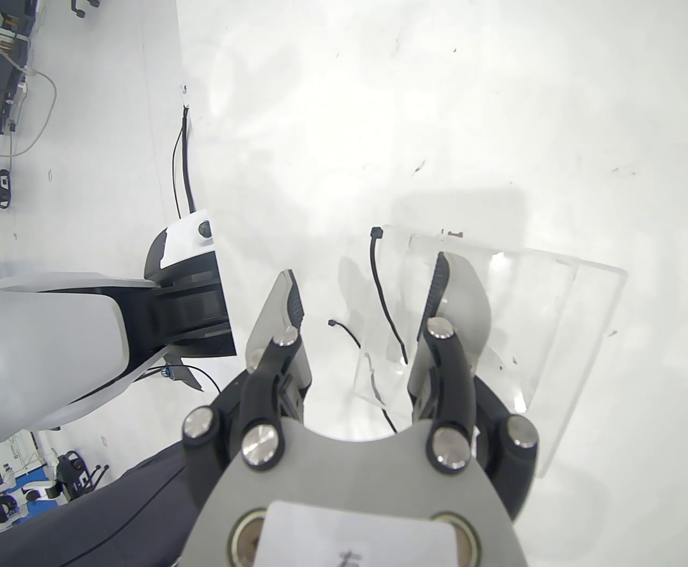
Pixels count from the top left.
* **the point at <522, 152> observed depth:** 128 millimeters.
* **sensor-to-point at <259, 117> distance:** 193 millimeters.
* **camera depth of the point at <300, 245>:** 191 millimeters.
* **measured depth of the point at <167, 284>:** 811 millimeters.
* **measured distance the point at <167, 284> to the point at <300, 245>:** 847 millimeters.
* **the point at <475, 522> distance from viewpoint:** 47 millimeters.
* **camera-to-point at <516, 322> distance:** 138 millimeters.
